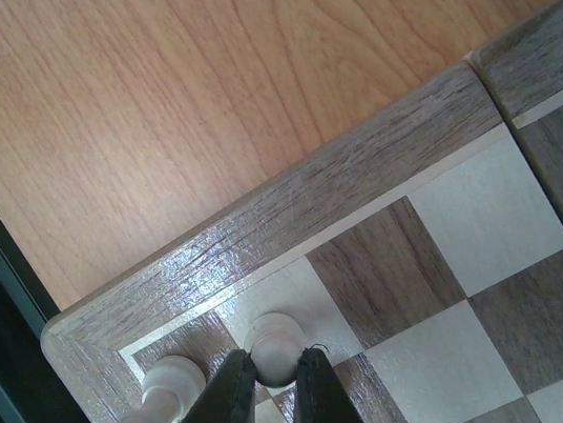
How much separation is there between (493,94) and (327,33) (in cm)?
5.2

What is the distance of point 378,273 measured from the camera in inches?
4.18

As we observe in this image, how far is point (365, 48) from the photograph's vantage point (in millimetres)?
124

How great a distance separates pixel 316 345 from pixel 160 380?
0.043 m

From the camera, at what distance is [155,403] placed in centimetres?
10.1

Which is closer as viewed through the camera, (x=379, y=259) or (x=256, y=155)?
(x=379, y=259)

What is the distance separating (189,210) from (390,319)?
0.237ft

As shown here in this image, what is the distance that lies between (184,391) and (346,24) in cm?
11.4

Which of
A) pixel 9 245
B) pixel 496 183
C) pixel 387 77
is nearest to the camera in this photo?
pixel 496 183

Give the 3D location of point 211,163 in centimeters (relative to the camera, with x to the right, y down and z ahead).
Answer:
(-2.3, -1.5, 13.4)

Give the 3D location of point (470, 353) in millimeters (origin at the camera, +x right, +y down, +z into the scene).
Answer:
(49, 37, 106)

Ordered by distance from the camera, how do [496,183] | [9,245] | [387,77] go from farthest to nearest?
[9,245]
[387,77]
[496,183]

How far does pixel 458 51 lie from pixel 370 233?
61 mm

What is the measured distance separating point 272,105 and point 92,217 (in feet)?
0.239

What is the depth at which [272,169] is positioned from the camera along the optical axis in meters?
0.132

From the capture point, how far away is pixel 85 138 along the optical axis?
0.138 m

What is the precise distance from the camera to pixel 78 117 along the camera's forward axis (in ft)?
0.451

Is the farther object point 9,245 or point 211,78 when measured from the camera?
point 9,245

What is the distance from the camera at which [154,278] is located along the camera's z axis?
0.115 m

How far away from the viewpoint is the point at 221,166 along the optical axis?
134 millimetres

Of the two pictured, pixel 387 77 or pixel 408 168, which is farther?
pixel 387 77

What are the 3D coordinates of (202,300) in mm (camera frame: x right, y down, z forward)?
(-22, 25, 114)

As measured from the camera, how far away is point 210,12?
128 millimetres
